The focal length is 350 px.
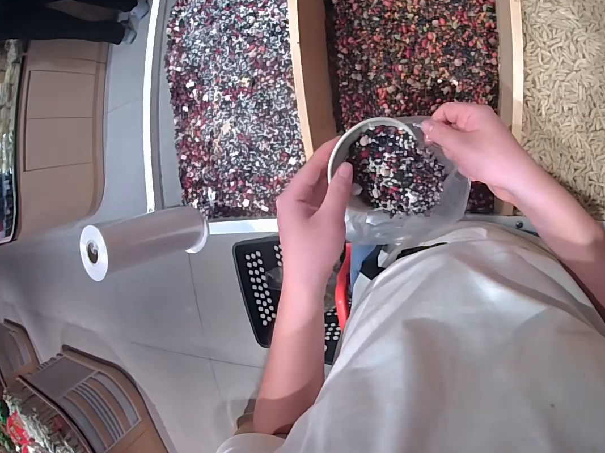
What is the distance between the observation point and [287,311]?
0.360 meters

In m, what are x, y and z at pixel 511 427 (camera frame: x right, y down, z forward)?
(0.129, 0.128, 0.164)

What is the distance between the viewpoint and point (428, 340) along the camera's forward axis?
25.5 centimetres

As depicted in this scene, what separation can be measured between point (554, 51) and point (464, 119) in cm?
21.2

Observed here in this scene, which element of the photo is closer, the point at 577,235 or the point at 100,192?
the point at 577,235

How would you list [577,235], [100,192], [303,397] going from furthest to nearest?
[100,192] → [303,397] → [577,235]

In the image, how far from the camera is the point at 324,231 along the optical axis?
13.36 inches

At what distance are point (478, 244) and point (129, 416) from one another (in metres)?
2.648

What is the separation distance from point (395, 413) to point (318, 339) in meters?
0.169

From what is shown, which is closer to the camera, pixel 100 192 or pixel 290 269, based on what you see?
pixel 290 269

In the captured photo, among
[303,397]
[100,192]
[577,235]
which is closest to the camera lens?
[577,235]

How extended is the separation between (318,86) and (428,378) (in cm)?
45.9

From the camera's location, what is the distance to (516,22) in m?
0.327

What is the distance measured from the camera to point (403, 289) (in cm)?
32.5

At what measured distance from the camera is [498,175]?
0.292 meters

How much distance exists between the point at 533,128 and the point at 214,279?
5.176 ft

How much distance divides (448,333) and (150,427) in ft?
8.899

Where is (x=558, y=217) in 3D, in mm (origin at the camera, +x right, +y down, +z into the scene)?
(243, -17, 269)

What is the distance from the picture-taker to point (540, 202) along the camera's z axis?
0.277 m

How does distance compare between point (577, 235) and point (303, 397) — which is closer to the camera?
point (577, 235)

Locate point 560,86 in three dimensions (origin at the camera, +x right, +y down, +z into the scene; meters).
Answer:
(0.342, -0.217, 0.361)

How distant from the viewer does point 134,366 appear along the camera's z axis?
209.6 centimetres

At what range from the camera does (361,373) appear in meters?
0.269
